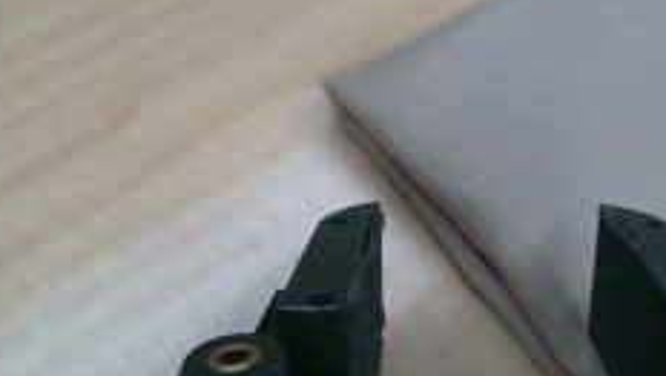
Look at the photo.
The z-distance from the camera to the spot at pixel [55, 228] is 5 in.
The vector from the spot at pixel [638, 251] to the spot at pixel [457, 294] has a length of 2 in.
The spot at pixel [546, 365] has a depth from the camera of 4 in.
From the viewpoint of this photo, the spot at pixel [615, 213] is 3 in away.
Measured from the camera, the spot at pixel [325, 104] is 6 in away.
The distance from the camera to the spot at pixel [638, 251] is 3 in.
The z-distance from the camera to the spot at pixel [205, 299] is 5 in.
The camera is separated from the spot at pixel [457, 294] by 5 in.
